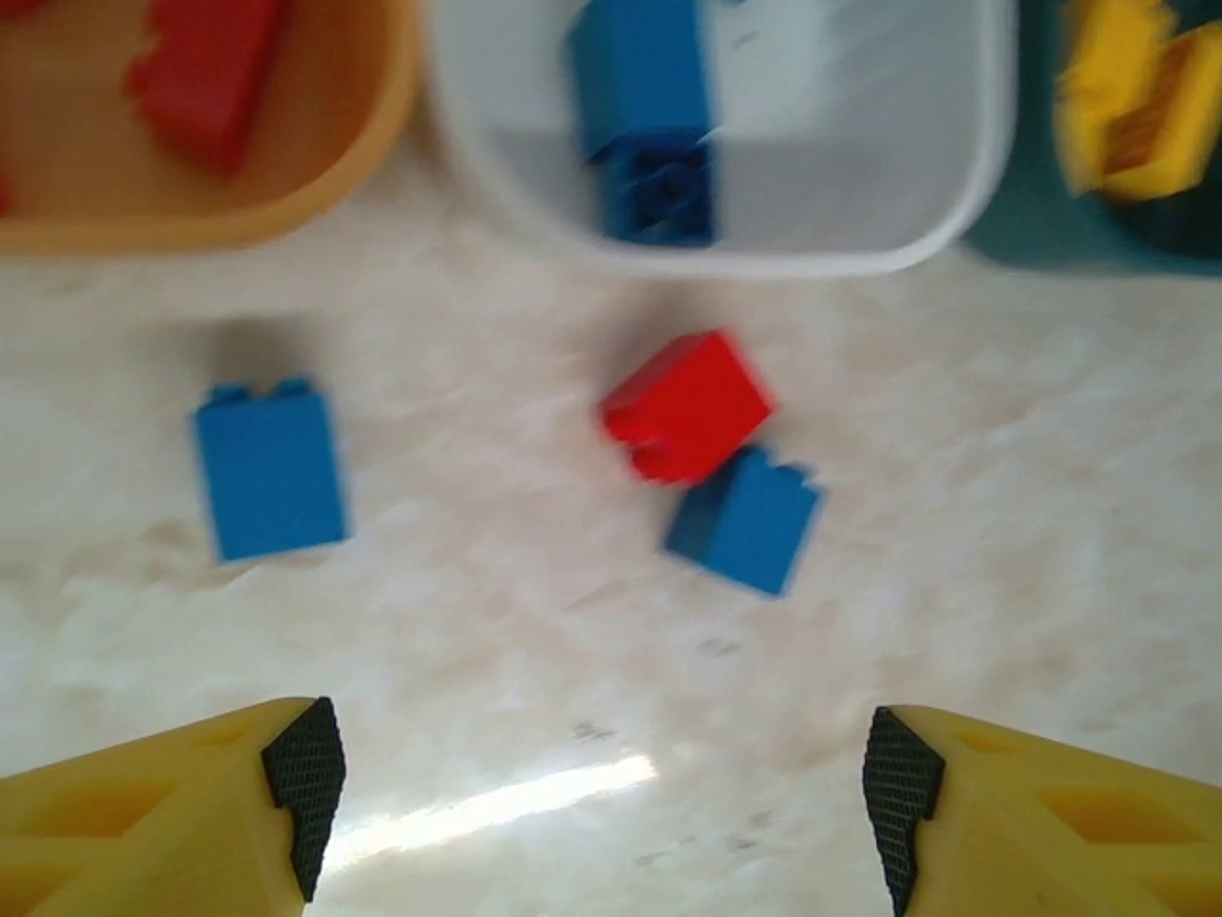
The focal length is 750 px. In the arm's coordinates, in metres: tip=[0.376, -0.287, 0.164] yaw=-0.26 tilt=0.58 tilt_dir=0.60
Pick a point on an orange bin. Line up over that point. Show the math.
Orange bin: at (96, 186)
Spot straight below the gripper: (414, 563)
Gap right in the picture: about -0.081 m
Gap up in the picture: about 0.103 m
Picture right, in the arm's axes = (cos(yaw), sin(yaw)) = (cos(-0.26), sin(-0.26)) = (0.966, -0.257)
Picture up, in the arm's axes = (-sin(yaw), cos(yaw)) = (0.257, 0.966)
Move = gap right * picture right + gap up * picture up = -0.081 * (0.966, -0.257) + 0.103 * (0.257, 0.966) = (-0.052, 0.120) m
Goal = tip + move = (0.376, -0.287) + (-0.052, 0.120) = (0.324, -0.167) m
Distance to move = sqrt((-0.052)^2 + 0.120^2) = 0.131 m
Lined up before the move (within 0.02 m)? 0.131 >= 0.02, so no
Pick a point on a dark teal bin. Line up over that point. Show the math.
Dark teal bin: at (1037, 228)
Spot straight below the gripper: (414, 563)
Gap right in the picture: about 0.189 m
Gap up in the picture: about 0.107 m
Picture right, in the arm's axes = (cos(yaw), sin(yaw)) = (cos(-0.26), sin(-0.26)) = (0.966, -0.257)
Picture up, in the arm's axes = (-sin(yaw), cos(yaw)) = (0.257, 0.966)
Move = gap right * picture right + gap up * picture up = 0.189 * (0.966, -0.257) + 0.107 * (0.257, 0.966) = (0.210, 0.055) m
Goal = tip + move = (0.376, -0.287) + (0.210, 0.055) = (0.586, -0.232) m
Distance to move = sqrt(0.210^2 + 0.055^2) = 0.217 m
Lined up before the move (within 0.02 m)? 0.217 >= 0.02, so no
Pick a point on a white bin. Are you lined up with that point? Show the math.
White bin: at (863, 109)
Spot straight below the gripper: (414, 563)
Gap right in the picture: about 0.145 m
Gap up in the picture: about 0.150 m
Picture right, in the arm's axes = (cos(yaw), sin(yaw)) = (cos(-0.26), sin(-0.26)) = (0.966, -0.257)
Picture up, in the arm's axes = (-sin(yaw), cos(yaw)) = (0.257, 0.966)
Move = gap right * picture right + gap up * picture up = 0.145 * (0.966, -0.257) + 0.150 * (0.257, 0.966) = (0.179, 0.108) m
Goal = tip + move = (0.376, -0.287) + (0.179, 0.108) = (0.555, -0.179) m
Distance to move = sqrt(0.179^2 + 0.108^2) = 0.209 m
Lined up (within 0.02 m)? 0.209 >= 0.02, so no
